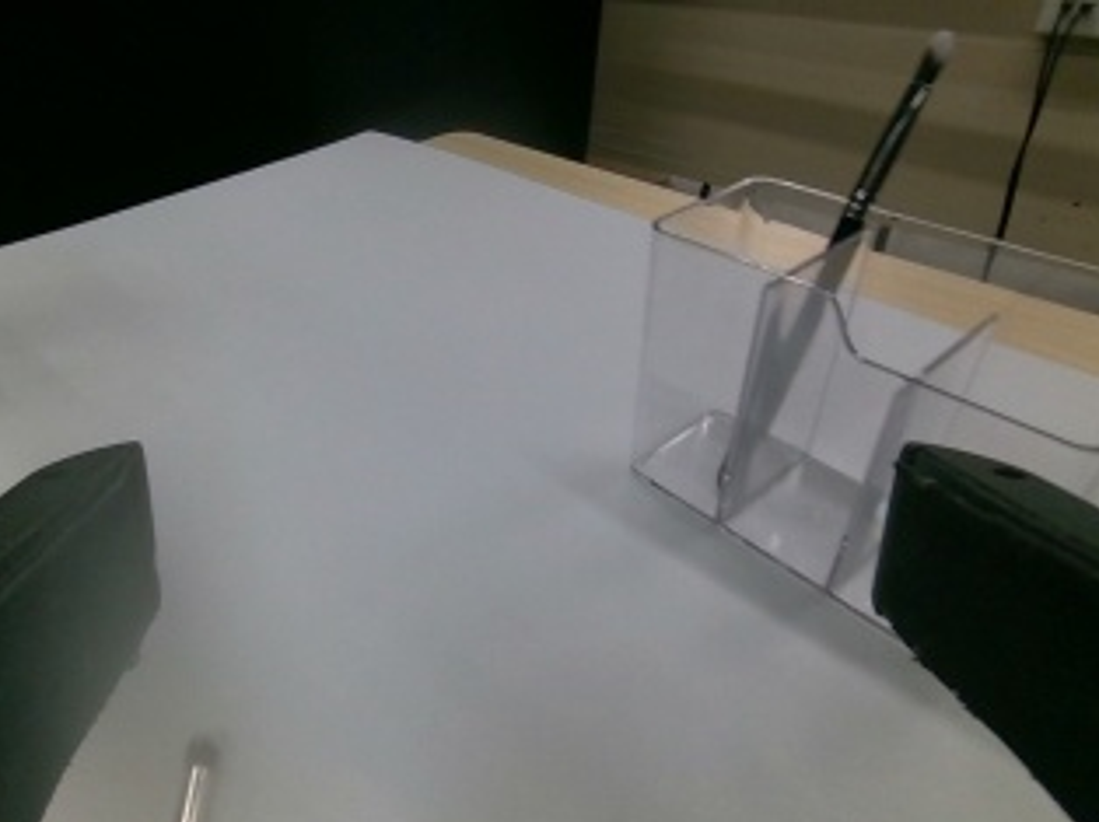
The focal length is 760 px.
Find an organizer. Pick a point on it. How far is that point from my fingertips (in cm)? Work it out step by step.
Where the fingertips would meet: pixel (507, 462), depth ≈ 11.2 cm
Organizer: pixel (925, 334), depth ≈ 23.8 cm
Ahead = object depth - fingertip depth = 23.8 - 11.2 = 12.6 cm
Right of the fingertips ≈ 14.2 cm
Down from the fingertips ≈ -3.3 cm
Distance = √(ahead² + right² + down²) = √(12.6² + 14.2² + (-3.3)²) = 19.3 cm
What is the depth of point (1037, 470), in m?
0.174
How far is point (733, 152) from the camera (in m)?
1.544
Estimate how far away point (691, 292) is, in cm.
23.2
